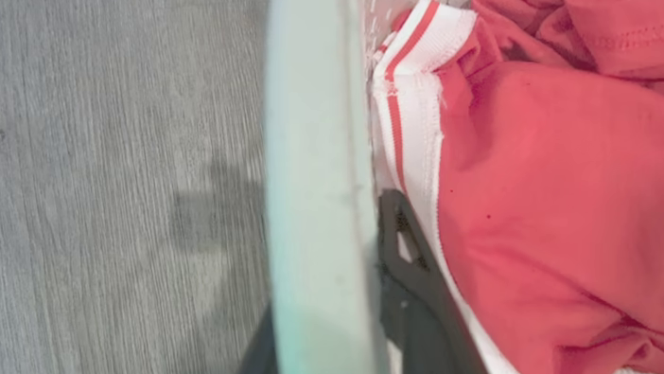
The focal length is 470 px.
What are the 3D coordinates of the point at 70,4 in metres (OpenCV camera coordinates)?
(-0.194, -0.136, 0.349)

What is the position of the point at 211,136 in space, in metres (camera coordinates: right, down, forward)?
(-0.090, -0.038, 0.357)

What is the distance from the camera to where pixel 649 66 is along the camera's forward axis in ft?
0.457

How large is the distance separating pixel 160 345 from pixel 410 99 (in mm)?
316

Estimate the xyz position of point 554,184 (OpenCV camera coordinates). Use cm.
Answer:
(7.0, -0.1, 14.1)

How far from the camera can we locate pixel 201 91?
353 millimetres

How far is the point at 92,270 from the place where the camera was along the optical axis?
0.368 metres

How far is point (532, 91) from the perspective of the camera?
14.1 cm

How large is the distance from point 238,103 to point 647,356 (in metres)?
0.295

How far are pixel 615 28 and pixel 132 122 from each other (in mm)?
323

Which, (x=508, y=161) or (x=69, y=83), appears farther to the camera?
(x=69, y=83)

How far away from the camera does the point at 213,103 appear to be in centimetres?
35.4

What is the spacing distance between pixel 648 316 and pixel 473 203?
0.071 meters

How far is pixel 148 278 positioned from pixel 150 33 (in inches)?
7.24

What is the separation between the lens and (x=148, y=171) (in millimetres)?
360

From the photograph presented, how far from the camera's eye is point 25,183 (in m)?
0.362

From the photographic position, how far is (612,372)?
0.151m

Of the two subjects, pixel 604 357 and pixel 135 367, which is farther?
pixel 135 367

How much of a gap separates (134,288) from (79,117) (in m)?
0.133

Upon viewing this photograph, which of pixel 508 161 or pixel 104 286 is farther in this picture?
pixel 104 286

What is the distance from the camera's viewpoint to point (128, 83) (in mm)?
353
